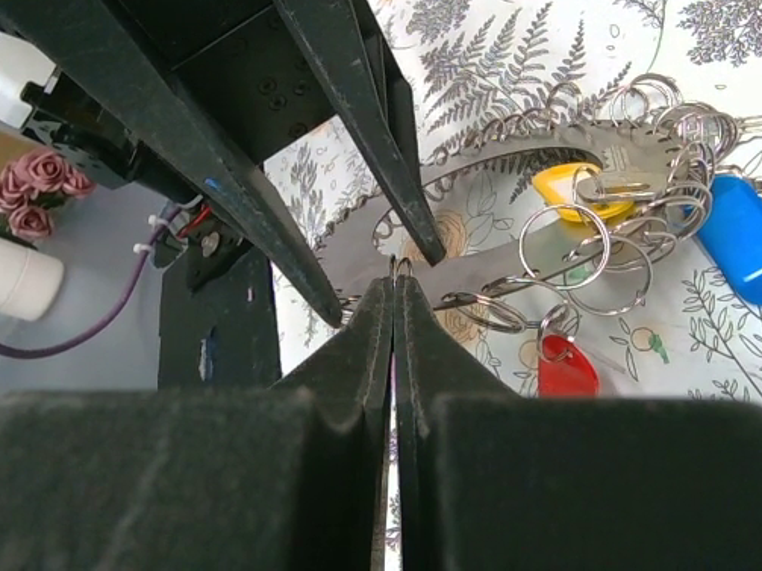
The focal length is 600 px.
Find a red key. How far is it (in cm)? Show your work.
Pixel: (567, 367)
Endpoints: (538, 365), (593, 365)
Size in pixels = 593 - 538 = 55 px
Real size ≈ 1.8 cm
Depth = focal length · real size / size in pixels = 600 · 1.8 / 55 = 19.6 cm
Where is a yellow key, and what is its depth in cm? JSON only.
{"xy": [582, 187], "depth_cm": 16.9}
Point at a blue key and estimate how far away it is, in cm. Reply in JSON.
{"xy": [749, 241], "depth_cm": 18.0}
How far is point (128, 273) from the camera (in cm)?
55.0
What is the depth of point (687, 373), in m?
0.185
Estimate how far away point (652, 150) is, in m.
0.174
